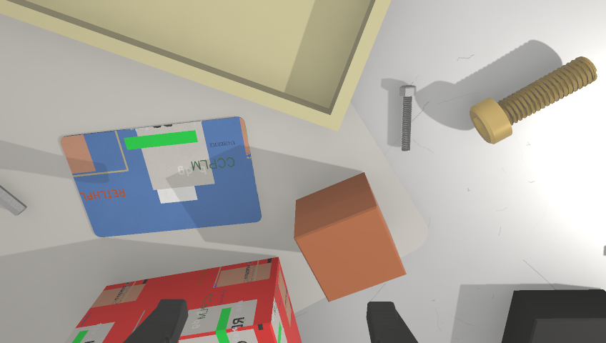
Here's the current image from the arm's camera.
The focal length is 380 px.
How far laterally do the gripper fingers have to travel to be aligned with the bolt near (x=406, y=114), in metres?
right: 0.053

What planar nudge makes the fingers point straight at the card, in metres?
left: 0.058; up: 0.021

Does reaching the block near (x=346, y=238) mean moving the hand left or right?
right

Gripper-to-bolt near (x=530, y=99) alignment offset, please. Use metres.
right: 0.100; up: 0.061

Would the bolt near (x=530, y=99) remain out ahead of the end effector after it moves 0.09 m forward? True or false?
false

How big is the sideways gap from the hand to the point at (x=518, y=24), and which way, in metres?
right: 0.096

